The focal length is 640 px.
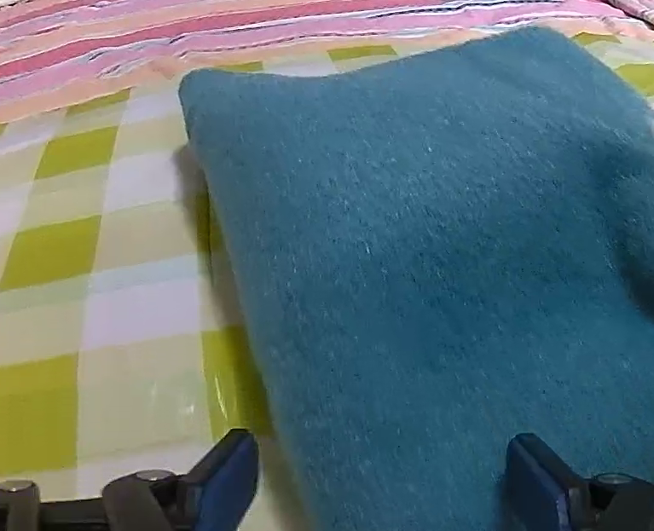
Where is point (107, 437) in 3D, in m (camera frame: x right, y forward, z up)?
(-0.087, 0.232, -0.066)

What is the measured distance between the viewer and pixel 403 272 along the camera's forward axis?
0.657ft

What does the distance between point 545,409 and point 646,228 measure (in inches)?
3.14

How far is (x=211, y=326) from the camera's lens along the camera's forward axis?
0.901 feet

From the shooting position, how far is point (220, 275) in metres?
0.300

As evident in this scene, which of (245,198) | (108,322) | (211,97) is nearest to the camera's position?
(245,198)

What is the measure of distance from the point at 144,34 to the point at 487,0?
14.77 inches

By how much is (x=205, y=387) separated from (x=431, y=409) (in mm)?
107

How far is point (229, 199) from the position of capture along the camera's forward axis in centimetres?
26.1

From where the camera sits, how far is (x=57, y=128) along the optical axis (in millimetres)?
459

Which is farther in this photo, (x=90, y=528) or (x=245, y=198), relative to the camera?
(x=245, y=198)

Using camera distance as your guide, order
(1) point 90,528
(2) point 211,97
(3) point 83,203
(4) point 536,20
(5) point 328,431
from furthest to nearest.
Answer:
(4) point 536,20
(3) point 83,203
(2) point 211,97
(5) point 328,431
(1) point 90,528

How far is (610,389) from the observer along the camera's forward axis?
0.562 ft

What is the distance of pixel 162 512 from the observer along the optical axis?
87mm

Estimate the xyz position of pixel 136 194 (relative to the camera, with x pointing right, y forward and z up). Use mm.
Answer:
(-113, 363, 42)

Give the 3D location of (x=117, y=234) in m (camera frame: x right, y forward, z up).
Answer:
(-0.114, 0.333, 0.017)

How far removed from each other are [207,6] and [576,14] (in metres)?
0.414

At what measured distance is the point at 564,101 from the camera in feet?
0.828

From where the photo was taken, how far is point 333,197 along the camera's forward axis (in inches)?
8.86

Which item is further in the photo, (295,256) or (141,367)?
(141,367)

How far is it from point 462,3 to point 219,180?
1.577ft

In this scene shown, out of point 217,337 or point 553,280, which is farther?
point 217,337

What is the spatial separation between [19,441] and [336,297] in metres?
0.147
